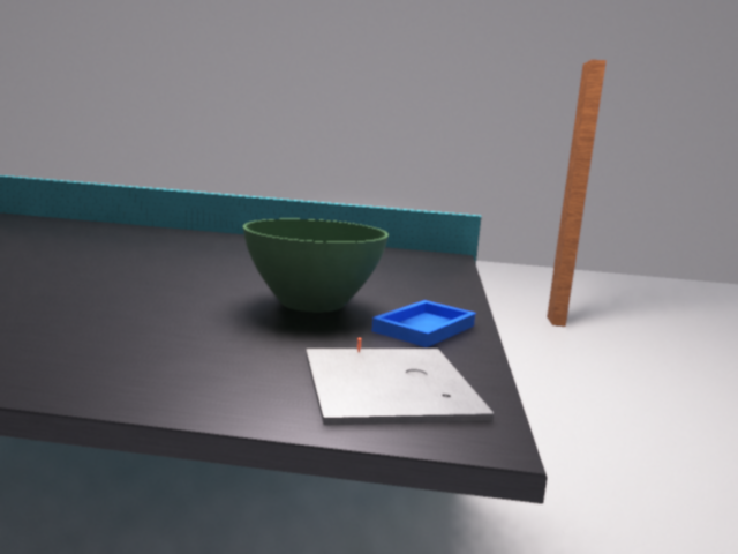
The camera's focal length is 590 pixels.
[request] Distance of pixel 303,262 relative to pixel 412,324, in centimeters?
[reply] 19.1
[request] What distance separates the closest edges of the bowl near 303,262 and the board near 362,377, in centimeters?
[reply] 15.8
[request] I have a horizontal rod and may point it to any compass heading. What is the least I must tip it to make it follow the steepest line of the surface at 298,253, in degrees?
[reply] 77
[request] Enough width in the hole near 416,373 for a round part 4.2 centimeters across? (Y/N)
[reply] N
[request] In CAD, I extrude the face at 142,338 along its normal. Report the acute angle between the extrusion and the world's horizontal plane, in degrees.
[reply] 90
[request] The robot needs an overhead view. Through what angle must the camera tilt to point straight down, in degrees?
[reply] 77
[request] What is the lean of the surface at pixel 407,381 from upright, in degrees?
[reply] 86
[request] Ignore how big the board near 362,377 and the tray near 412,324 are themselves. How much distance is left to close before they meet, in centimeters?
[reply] 3.0
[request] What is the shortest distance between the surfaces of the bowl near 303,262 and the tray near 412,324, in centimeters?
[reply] 7.3
